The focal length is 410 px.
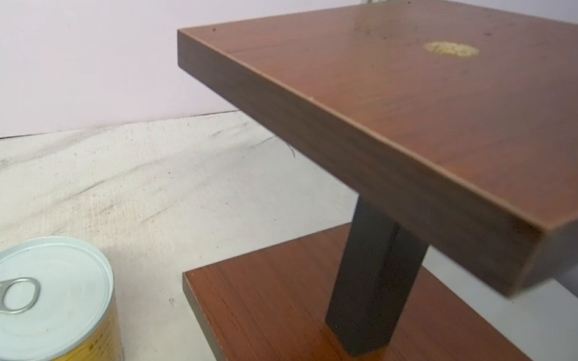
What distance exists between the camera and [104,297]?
0.178 m

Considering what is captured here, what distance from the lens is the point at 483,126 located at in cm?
11.3

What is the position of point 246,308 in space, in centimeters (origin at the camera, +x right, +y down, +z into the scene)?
(-2.7, 7.2, 24.8)

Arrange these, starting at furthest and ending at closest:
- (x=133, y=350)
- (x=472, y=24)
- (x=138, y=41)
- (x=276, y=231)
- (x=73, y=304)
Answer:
(x=138, y=41), (x=276, y=231), (x=133, y=350), (x=472, y=24), (x=73, y=304)

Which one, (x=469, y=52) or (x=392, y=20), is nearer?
(x=469, y=52)

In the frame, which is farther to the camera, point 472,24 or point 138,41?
point 138,41

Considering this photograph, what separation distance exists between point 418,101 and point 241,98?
5.5 cm

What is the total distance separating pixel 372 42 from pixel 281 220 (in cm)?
19.3

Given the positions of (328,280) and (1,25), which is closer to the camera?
(328,280)

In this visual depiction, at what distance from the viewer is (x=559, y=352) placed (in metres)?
0.284

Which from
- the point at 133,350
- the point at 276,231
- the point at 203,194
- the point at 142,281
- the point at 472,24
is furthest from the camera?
the point at 203,194

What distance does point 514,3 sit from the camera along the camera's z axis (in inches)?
14.87

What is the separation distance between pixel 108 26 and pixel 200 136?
14.1cm

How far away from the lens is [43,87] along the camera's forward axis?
1.245 ft

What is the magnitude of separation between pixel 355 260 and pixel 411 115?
113 mm

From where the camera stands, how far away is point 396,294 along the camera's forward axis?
22.0 centimetres

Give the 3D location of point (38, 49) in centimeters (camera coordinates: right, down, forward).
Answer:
(-24.6, -12.4, 36.1)

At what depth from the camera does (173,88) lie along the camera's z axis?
44.7 cm

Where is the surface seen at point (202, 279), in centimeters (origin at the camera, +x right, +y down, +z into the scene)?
(-5.6, 6.0, 25.9)

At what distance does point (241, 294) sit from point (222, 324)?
2.5 centimetres

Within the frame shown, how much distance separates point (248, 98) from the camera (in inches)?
5.67

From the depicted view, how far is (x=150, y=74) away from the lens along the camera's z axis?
42.7 centimetres

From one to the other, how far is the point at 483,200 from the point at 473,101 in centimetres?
4.6
